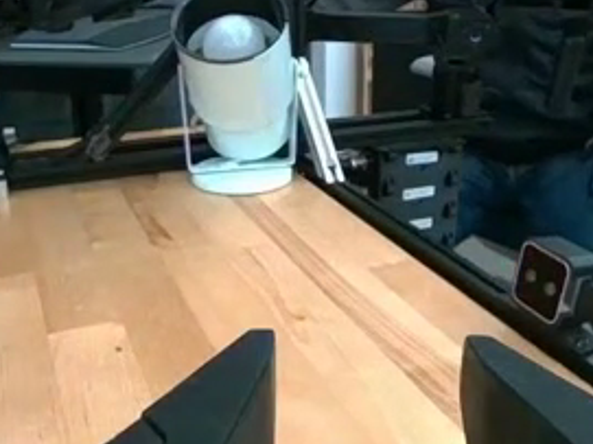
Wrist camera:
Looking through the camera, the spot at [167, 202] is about 57.9 centimeters away.
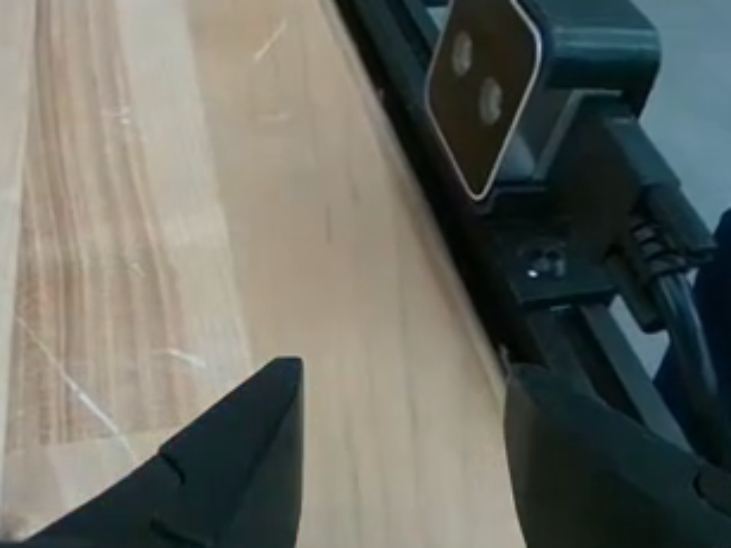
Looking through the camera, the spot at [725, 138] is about 131.6 centimeters away.
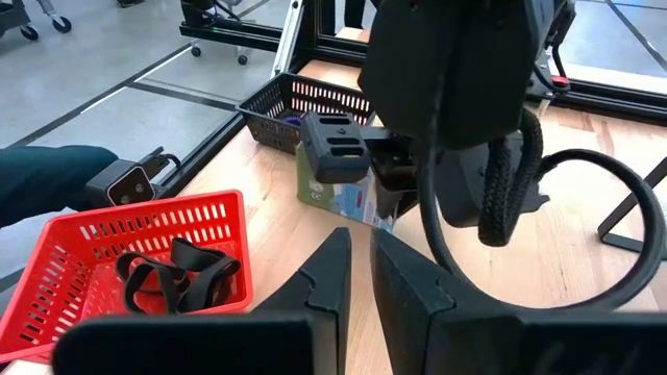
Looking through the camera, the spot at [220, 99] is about 209.6 centimeters away.
